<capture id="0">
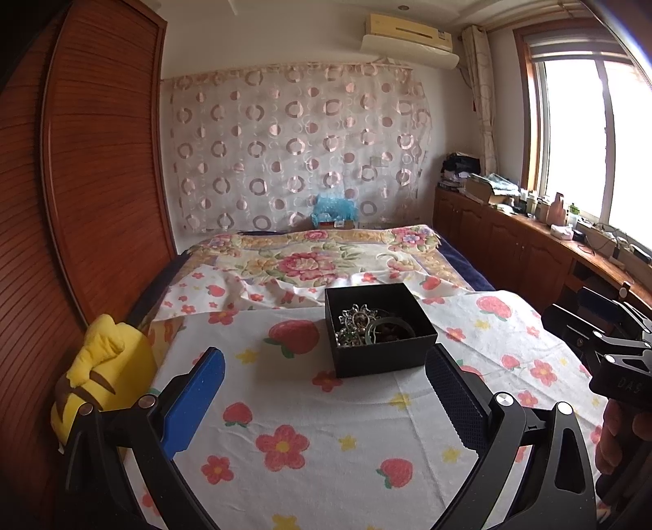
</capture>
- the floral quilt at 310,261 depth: 47.6 inches
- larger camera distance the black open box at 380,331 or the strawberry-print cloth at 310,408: the black open box
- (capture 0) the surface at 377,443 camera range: 8.5 inches
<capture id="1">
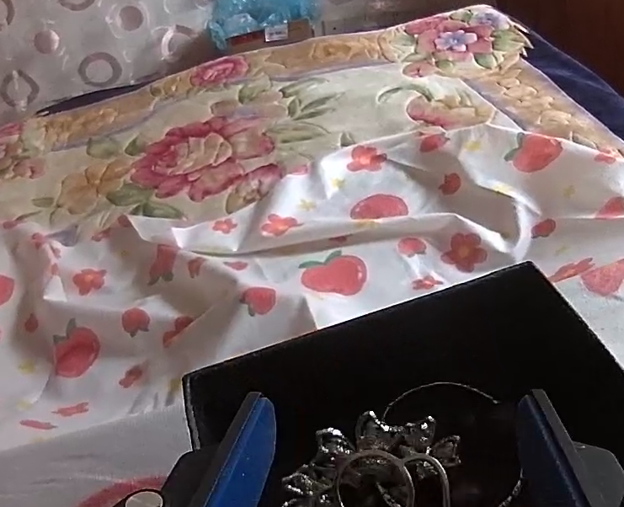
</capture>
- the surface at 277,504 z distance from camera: 6.4 inches
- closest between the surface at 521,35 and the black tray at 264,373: the black tray at 264,373
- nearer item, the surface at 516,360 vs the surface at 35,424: the surface at 516,360
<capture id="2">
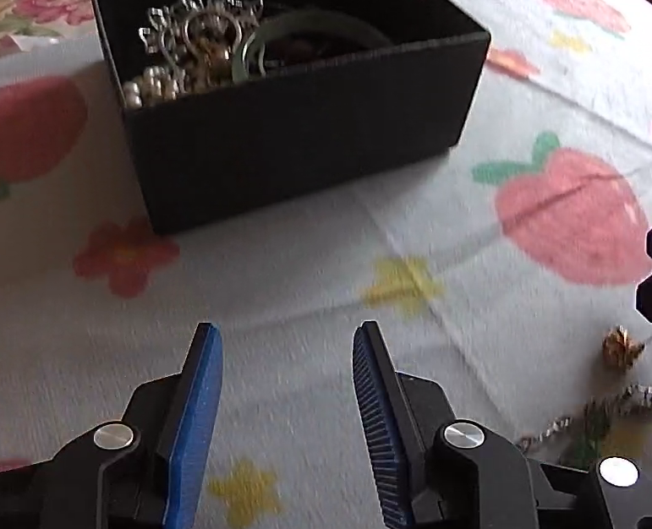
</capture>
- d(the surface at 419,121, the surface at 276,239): 2.6 inches
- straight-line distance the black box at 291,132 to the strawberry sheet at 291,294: 2.0 inches
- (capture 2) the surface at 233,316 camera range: 6.2 inches
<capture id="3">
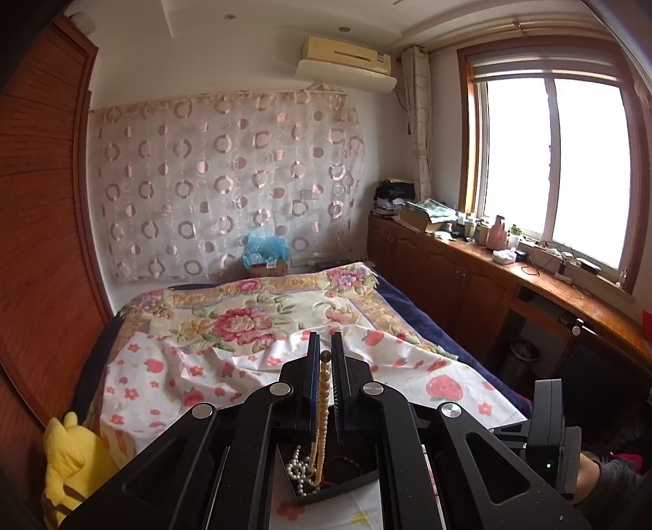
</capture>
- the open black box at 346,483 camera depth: 8.8 inches
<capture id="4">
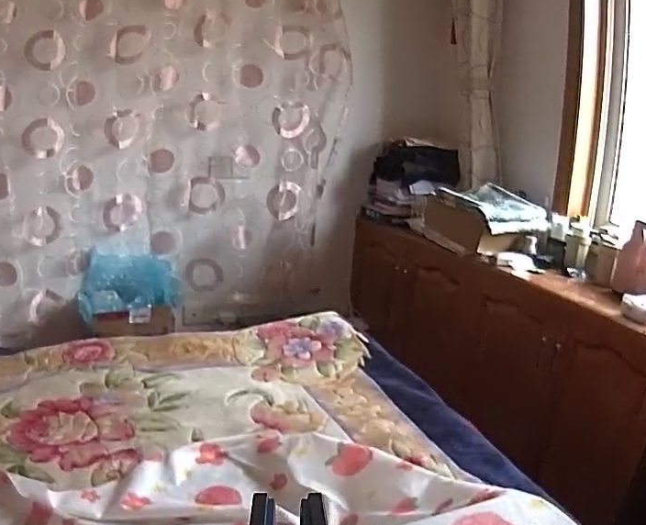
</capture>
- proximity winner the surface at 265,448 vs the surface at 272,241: the surface at 265,448
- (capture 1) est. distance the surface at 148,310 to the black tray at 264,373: 17.9 inches
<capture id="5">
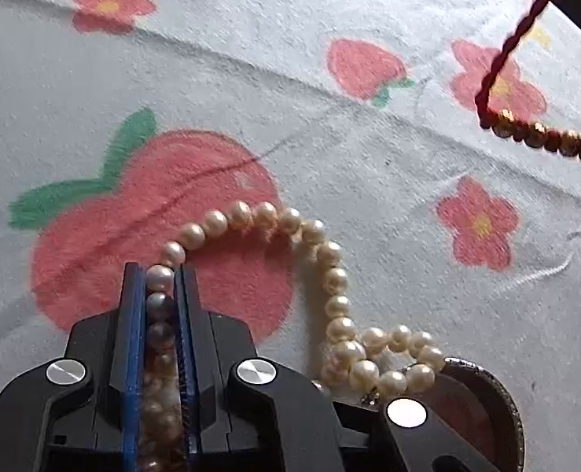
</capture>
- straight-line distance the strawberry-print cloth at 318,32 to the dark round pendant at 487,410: 6.0 inches
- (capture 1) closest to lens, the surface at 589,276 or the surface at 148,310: the surface at 589,276
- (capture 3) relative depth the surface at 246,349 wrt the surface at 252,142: -30.4 inches
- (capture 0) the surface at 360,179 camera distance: 80.5 inches
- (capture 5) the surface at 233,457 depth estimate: 2.8 inches
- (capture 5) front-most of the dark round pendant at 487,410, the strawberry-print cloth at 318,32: the dark round pendant
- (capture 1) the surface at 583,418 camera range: 5.8 inches
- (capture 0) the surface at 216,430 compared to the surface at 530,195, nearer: the surface at 216,430
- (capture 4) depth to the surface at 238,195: 86.4 inches
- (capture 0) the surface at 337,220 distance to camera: 80.2 inches
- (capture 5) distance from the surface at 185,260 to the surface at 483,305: 3.9 inches
